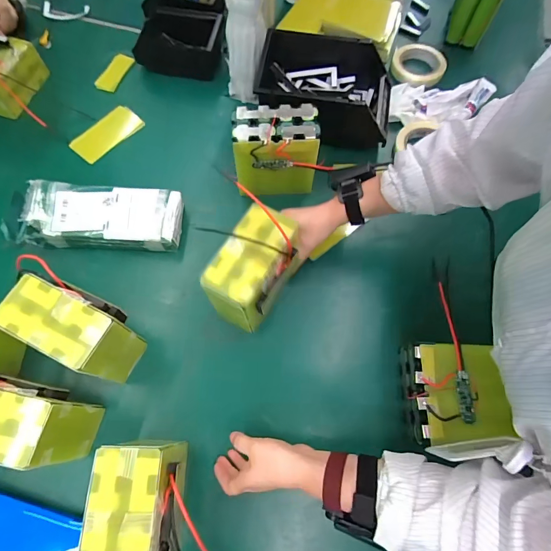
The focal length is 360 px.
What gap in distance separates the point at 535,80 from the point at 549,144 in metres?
0.081

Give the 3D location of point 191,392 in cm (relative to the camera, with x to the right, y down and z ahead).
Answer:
(-13.4, 18.6, 57.3)

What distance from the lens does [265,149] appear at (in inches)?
22.42

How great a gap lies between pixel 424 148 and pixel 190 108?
502 mm

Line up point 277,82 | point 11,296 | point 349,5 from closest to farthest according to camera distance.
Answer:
1. point 11,296
2. point 277,82
3. point 349,5

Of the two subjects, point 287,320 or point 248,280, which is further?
point 287,320

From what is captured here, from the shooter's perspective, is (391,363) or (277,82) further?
(277,82)

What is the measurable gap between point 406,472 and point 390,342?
0.243m

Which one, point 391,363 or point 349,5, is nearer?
point 391,363

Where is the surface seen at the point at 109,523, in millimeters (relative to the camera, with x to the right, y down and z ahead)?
(-172, 257, 371)

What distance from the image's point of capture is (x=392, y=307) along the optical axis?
622 mm

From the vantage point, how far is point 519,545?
0.300 meters

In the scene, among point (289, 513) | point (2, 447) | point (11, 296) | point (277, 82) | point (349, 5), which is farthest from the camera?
point (349, 5)

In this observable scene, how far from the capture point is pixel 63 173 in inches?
27.07

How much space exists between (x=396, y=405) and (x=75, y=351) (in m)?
0.457

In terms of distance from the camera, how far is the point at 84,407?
472 millimetres

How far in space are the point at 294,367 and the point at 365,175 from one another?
0.325m

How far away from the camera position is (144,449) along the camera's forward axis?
0.399 meters

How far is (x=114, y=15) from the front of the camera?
84.1 centimetres

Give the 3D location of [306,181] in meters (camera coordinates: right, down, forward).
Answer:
(0.055, -0.167, 0.649)

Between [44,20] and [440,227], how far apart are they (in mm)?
981

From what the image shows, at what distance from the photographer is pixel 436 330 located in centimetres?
59.3

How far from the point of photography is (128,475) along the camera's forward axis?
386 mm
